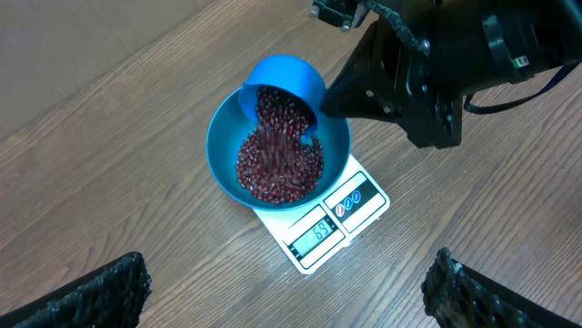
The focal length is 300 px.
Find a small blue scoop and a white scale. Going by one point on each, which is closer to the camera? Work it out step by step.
Small blue scoop: at (284, 72), depth ≈ 26.4 cm
White scale: at (314, 229), depth ≈ 38.7 cm
Comparison: 26.4 < 38.7
Closer: small blue scoop
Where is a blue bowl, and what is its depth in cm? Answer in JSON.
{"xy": [231, 128], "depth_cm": 38.1}
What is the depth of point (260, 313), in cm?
37.5
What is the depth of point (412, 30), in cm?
16.2
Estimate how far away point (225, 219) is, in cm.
41.6
